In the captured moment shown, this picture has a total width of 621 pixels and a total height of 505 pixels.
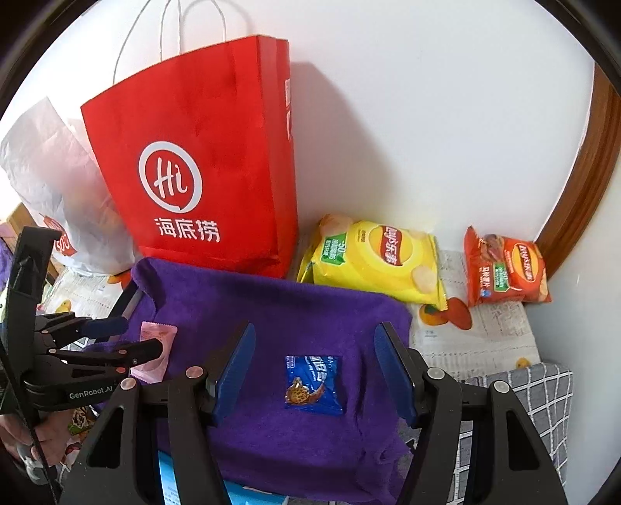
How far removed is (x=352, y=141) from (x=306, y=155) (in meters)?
0.060

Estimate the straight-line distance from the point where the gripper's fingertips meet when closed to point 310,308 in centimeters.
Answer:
13.5

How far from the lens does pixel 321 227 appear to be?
314 millimetres

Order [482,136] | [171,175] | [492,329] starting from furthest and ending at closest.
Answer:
[492,329], [482,136], [171,175]

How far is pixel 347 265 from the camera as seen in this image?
0.274 meters

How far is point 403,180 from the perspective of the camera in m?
0.290

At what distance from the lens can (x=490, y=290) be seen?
27.2cm

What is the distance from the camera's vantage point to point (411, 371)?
0.247 ft

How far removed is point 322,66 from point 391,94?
0.273 feet

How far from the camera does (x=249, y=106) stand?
0.453 ft

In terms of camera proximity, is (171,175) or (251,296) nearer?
(171,175)

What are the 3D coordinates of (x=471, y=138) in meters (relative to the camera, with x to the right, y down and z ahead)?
(0.200, -0.162, 0.227)

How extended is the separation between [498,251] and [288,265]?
316 mm

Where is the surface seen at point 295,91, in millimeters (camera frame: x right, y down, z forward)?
(-22, -196, 219)

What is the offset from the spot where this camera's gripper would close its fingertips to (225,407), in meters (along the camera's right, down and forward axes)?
(-0.032, 0.012, -0.062)

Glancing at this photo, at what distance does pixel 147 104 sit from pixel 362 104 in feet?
0.731

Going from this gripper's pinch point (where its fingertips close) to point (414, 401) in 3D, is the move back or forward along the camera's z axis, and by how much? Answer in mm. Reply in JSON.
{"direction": "back", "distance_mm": 65}

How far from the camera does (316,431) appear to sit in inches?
7.00

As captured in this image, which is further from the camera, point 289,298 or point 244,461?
point 289,298

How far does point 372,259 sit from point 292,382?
0.166 meters

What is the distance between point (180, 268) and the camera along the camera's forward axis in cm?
27.4

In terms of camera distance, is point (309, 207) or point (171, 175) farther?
point (309, 207)

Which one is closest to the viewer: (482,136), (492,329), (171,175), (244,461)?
(244,461)

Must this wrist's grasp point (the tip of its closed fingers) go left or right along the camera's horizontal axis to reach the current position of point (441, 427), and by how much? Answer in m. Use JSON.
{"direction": "right", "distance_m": 0.034}

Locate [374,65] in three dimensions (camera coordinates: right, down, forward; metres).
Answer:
(0.064, -0.215, 0.187)

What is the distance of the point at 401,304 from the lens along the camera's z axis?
252 millimetres

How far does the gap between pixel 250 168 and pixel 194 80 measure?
9.0 cm
